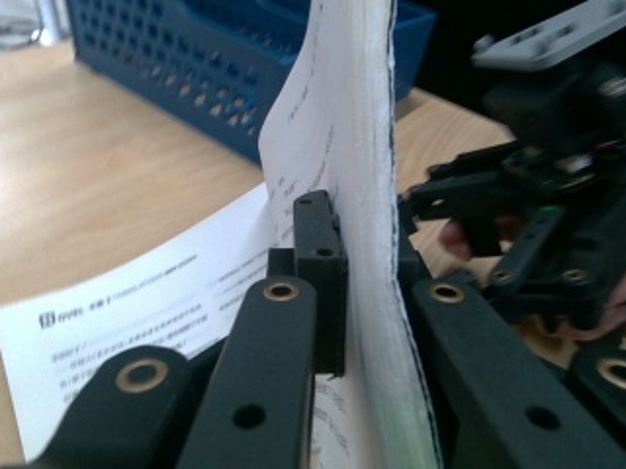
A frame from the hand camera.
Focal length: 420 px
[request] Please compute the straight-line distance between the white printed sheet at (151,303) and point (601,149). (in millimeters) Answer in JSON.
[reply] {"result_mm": 220}
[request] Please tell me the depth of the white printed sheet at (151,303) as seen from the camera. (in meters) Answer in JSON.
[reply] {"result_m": 0.221}
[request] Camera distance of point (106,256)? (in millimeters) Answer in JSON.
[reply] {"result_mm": 240}
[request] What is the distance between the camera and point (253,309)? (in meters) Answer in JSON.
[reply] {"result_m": 0.072}
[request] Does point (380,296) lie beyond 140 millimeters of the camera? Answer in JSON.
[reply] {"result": false}
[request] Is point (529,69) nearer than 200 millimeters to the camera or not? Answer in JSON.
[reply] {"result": true}
